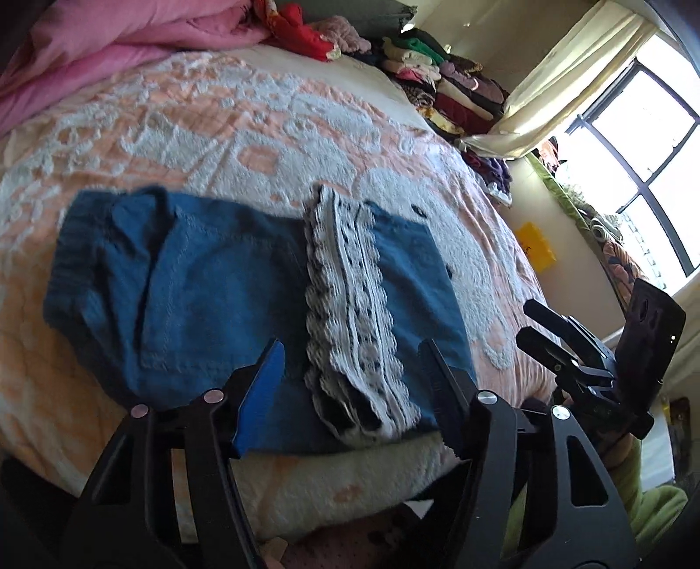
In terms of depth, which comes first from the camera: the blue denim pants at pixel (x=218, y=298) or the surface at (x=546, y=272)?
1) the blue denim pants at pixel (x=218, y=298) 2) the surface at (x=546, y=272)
1)
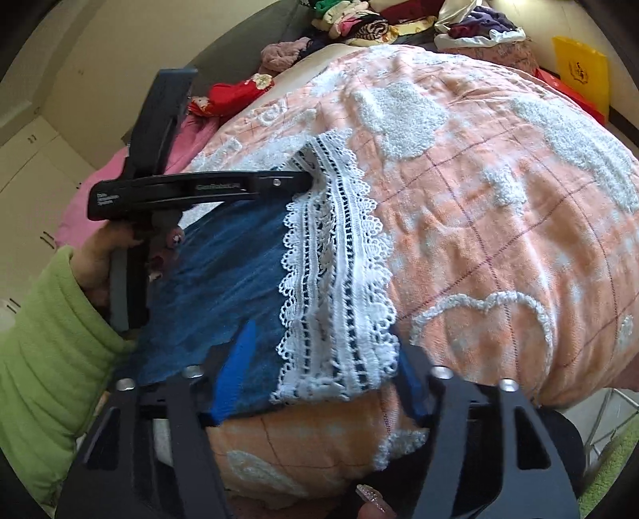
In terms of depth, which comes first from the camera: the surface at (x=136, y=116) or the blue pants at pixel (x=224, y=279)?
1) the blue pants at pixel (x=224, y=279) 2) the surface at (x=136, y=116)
1)
